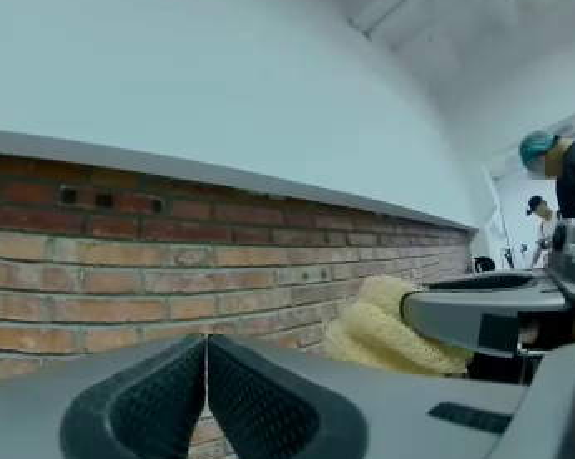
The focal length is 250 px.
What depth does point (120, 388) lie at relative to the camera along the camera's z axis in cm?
5.4

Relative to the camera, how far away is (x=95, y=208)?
15.91 inches

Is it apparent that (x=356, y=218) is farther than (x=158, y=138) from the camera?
Yes

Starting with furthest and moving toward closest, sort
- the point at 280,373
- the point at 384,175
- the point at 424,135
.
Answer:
the point at 424,135 → the point at 384,175 → the point at 280,373

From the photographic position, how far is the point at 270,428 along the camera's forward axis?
70 millimetres

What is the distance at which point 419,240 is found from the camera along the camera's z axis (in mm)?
1509

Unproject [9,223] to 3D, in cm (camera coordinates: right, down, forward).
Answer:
(-50.0, -0.1, 27.6)

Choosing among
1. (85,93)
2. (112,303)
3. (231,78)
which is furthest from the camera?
(231,78)

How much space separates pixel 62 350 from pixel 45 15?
27.75 inches

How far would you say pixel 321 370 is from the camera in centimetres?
7.8

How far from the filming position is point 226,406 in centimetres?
8.8

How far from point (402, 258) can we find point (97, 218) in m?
1.309

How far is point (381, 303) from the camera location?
0.184m

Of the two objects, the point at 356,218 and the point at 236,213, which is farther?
the point at 356,218

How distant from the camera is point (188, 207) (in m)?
0.556

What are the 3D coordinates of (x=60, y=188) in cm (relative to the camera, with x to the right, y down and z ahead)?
(-44.1, -7.8, 35.7)

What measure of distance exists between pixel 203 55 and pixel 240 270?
55.6 cm

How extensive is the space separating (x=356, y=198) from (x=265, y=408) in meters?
0.833

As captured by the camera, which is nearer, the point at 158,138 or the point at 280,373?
the point at 280,373

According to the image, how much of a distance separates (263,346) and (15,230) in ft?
1.693

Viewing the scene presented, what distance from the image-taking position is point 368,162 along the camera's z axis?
945 mm

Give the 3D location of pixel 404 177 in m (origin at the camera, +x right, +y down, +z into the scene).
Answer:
(0.554, -0.232, 1.186)

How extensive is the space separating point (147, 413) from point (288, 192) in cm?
65.6
